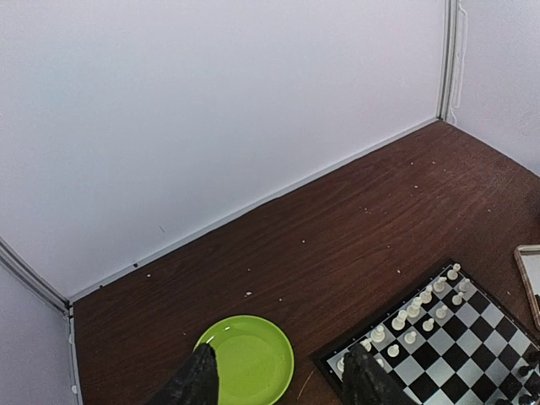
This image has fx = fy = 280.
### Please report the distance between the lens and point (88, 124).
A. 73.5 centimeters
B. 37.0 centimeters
B

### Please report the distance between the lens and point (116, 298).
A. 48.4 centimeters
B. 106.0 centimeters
A

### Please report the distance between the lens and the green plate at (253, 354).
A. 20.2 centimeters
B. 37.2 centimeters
B

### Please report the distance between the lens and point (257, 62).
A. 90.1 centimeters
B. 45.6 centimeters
B

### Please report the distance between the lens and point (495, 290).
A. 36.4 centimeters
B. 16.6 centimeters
A

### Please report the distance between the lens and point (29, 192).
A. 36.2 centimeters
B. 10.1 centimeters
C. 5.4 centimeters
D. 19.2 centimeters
A

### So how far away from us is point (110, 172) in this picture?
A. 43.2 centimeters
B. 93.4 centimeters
A

